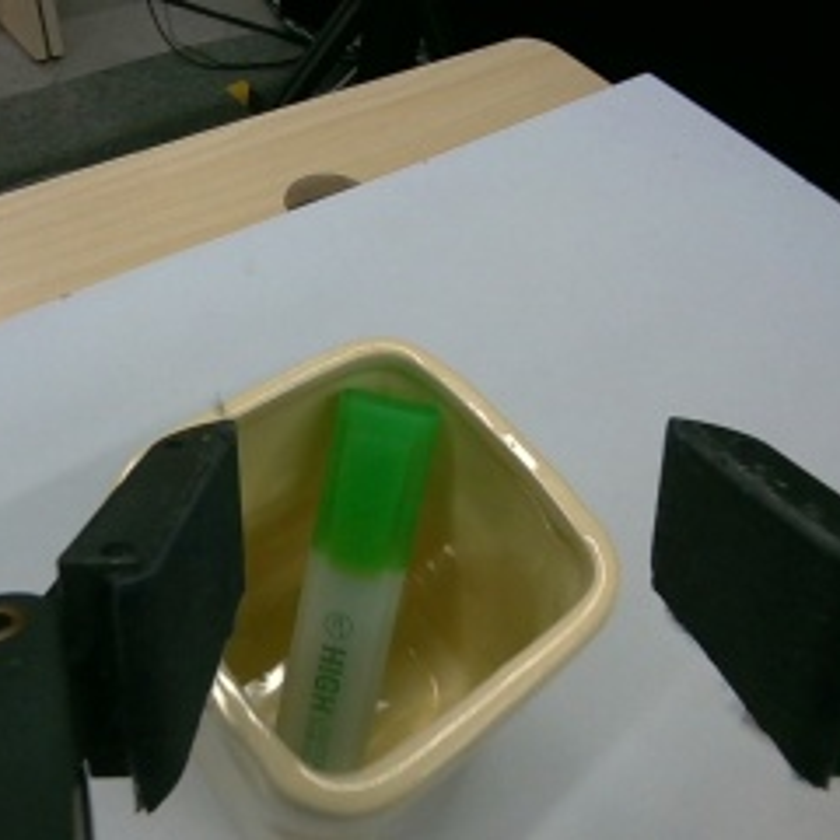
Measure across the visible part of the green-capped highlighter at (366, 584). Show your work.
Actual span ~ 2.3 cm
Opposite edges: (306, 572), (399, 592)
Apparent span = sqrt((399 - 306)**2 + (592 - 572)**2) = 95 px
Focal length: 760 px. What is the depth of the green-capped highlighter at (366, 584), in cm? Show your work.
Distance = focal length * actual span / apparent span = 760 * 2.3 / 95 = 18.4 cm
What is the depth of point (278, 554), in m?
0.209
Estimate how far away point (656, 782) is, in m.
0.238
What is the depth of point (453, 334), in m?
0.338
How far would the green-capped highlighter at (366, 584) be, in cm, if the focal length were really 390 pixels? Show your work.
Distance = focal length * actual span / apparent span = 390 * 2.3 / 95 = 9.4 cm
